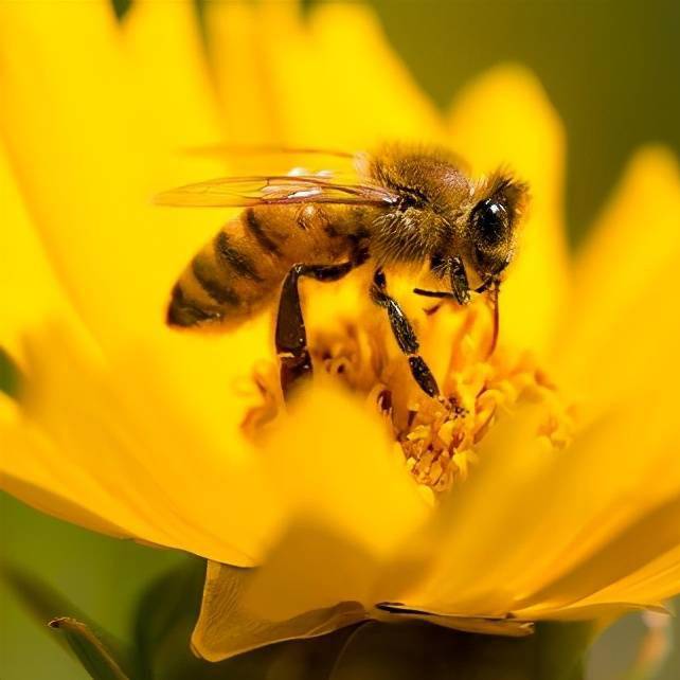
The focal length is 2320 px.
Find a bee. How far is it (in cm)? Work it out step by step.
Position in the image: (342, 243)
Endpoints: (180, 274), (523, 211)
Size in the image = √((523 - 180)² + (274 - 211)²) = 349 px
True size ≈ 1.2 cm
Distance from the camera = focal length × true size / size in the image = 2320 × 1.2 / 349 = 8.0 cm
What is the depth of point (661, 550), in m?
0.071
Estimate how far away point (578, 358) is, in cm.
9.3
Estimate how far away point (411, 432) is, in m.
0.079
